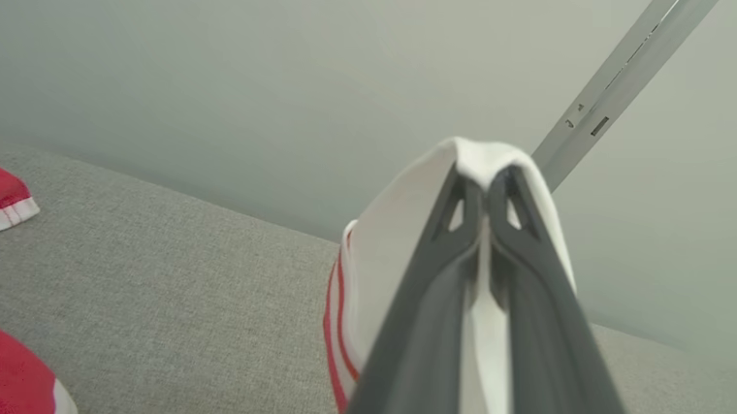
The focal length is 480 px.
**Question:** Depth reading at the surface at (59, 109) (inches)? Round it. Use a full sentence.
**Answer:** In camera coordinates, the surface at (59, 109) has a depth of 26 in.

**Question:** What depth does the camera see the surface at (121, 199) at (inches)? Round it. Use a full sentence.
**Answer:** The z-distance from the camera to the surface at (121, 199) is 16 in.

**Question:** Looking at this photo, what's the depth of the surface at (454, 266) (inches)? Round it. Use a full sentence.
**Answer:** In this image, the depth of the surface at (454, 266) is roughly 3 in.

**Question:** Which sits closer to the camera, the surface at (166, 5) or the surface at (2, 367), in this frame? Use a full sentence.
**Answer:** Comparing the surface at (166, 5) and the surface at (2, 367), the smaller distance from the camera belongs to the surface at (2, 367).

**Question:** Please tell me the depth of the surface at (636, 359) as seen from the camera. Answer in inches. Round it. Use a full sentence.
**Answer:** From the lens, the surface at (636, 359) is about 21 in away.

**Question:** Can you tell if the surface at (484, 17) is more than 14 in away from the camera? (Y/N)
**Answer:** Y

